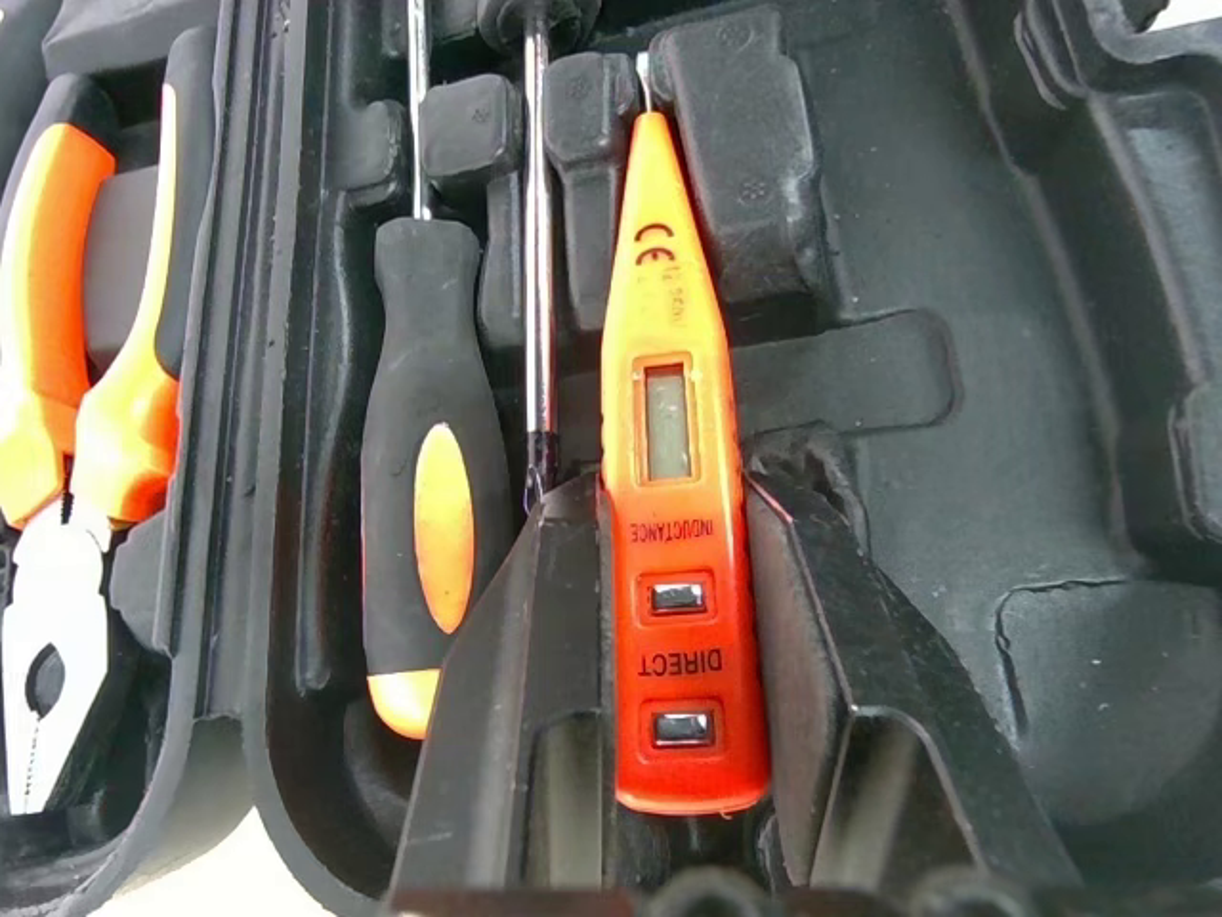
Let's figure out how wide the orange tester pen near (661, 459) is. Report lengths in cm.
Around 1.7 cm across.
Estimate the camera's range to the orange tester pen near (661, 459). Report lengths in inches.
3.6 in or so.
